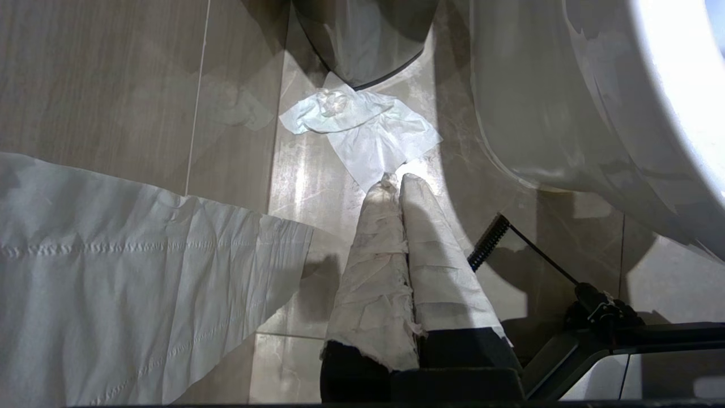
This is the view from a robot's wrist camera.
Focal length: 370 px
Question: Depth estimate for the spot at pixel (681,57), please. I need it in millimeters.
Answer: 217 mm

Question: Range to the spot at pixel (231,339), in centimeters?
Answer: 26.8 cm

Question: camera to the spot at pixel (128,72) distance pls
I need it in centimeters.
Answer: 27.5 cm

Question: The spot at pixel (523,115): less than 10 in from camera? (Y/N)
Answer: N

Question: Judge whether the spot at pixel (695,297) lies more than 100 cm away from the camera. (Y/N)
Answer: N

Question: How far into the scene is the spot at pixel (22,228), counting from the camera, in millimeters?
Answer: 96 mm

